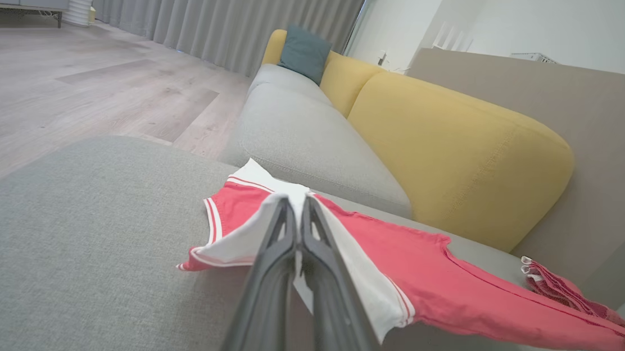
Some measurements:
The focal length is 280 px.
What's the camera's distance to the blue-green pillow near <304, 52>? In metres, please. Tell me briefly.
Looks like 2.67 metres.
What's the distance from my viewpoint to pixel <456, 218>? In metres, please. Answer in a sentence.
I'd say 0.78 metres.
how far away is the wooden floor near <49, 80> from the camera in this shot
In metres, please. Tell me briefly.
Somewhere near 1.30 metres.
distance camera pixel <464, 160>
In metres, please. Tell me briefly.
0.77 metres, roughly.
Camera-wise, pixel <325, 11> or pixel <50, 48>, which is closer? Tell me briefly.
Closer: pixel <50, 48>
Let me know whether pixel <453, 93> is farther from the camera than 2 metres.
no
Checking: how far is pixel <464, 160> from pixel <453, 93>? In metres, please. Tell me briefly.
Straight line: 0.37 metres.
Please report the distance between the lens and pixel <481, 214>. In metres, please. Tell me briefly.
Looks like 0.77 metres.
